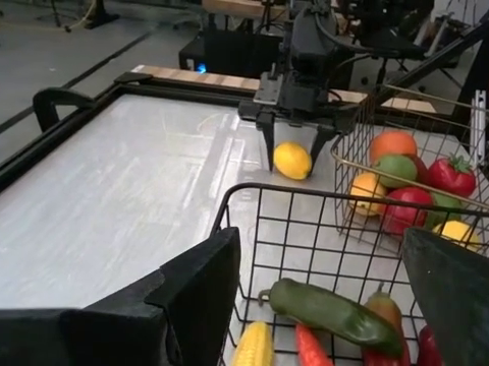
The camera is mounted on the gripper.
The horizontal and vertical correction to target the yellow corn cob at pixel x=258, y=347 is four centimetres left and fifteen centimetres down.
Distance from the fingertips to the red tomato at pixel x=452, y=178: forty-two centimetres.
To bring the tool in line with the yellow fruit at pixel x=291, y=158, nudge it left.
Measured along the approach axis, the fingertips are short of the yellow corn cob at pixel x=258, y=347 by ten centimetres.
